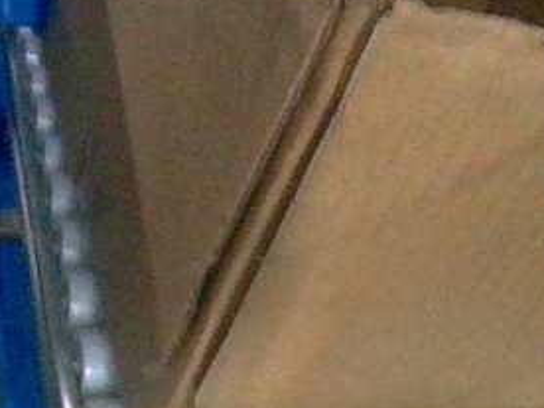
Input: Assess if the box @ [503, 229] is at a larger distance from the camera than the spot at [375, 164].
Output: Yes.
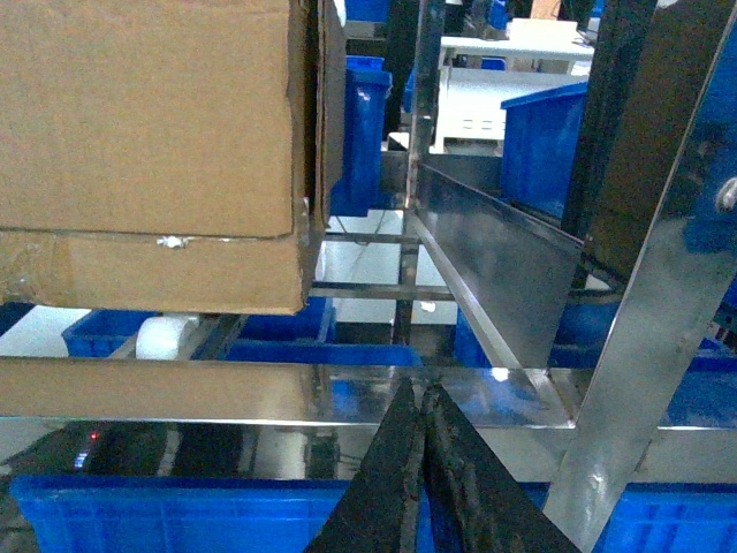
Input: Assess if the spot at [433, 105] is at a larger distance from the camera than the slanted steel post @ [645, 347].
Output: Yes.
